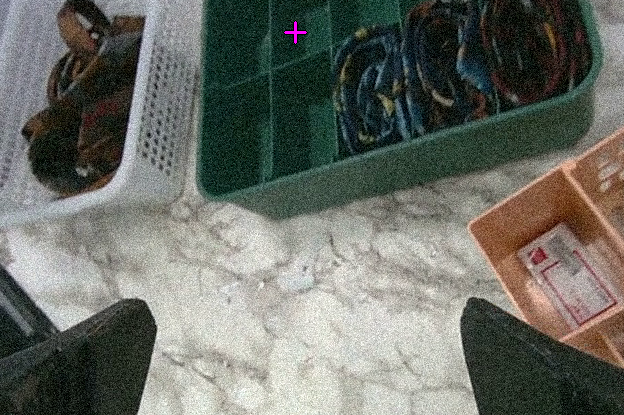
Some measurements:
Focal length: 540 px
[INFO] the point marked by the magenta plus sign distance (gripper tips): 42.9 centimeters
